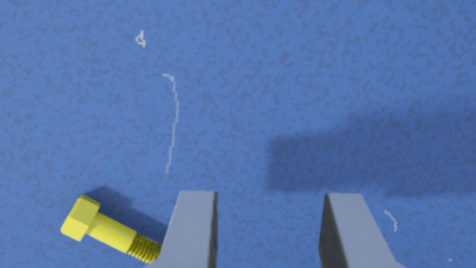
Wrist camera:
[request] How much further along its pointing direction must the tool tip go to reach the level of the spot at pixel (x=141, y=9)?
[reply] 25 mm
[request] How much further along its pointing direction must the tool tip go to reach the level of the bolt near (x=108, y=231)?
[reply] 17 mm
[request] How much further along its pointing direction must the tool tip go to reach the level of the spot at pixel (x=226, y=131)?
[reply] 24 mm
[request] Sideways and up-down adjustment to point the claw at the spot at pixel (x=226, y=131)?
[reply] 12 mm to the left; 16 mm up
